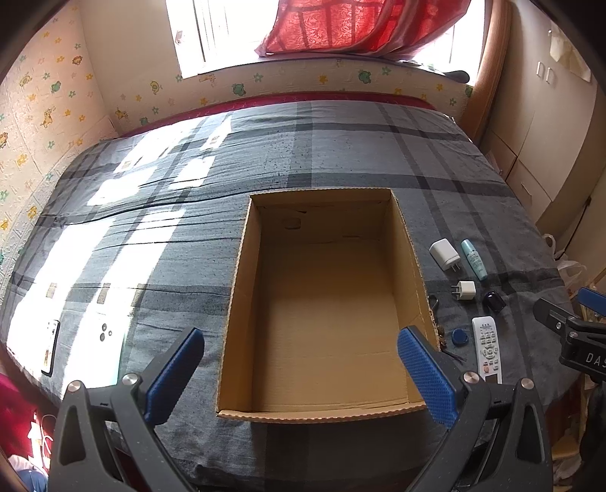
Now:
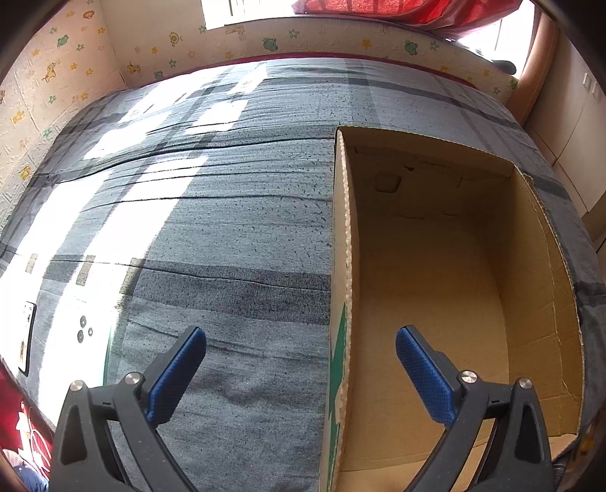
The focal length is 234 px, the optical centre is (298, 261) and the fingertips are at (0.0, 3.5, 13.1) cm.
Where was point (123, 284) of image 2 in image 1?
[133, 301]
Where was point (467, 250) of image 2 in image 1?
[365, 261]
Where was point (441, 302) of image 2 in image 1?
[336, 301]
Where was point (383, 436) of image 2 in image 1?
[290, 389]
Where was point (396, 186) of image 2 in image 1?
[299, 224]
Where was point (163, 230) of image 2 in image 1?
[158, 264]
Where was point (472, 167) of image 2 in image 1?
[350, 201]
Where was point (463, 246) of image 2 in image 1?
[361, 258]
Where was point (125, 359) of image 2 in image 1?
[135, 347]
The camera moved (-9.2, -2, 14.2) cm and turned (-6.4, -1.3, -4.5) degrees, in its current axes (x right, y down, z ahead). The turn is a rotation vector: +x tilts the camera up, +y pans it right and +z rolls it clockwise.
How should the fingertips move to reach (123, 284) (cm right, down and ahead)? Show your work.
Same point in image 1: (133, 301)
Lens distortion: too large to triangulate
Depth ≈ 24.1 cm
Right of the camera ≈ -22.9 cm
Down from the camera ≈ 3.0 cm
Offset = (right, down, depth) - fingertips = (-22.9, 3.0, 24.1) - (0.0, 3.5, 13.1) = (-22.9, -0.5, 11.0) cm
Would the fingertips close on that exact spot? no
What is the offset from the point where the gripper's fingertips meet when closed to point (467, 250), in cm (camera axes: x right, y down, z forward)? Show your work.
Same point in image 1: (365, 261)
Lens distortion: too large to triangulate
Depth ≈ 23.4 cm
Right of the camera ≈ 20.9 cm
Down from the camera ≈ -1.4 cm
Offset = (right, down, depth) - fingertips = (20.9, -1.4, 23.4) - (0.0, 3.5, 13.1) = (20.9, -4.9, 10.3) cm
Would the fingertips close on that exact spot? no
